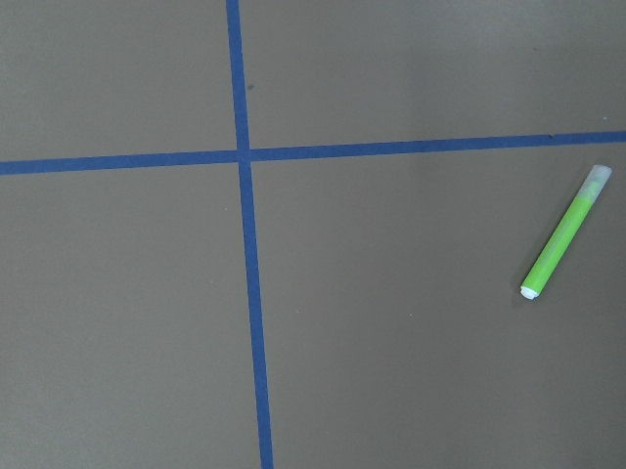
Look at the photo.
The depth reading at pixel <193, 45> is 36.5 centimeters.
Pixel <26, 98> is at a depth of 35.0 centimeters.
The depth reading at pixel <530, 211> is 39.9 centimeters.
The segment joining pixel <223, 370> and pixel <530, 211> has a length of 29.6 centimeters.
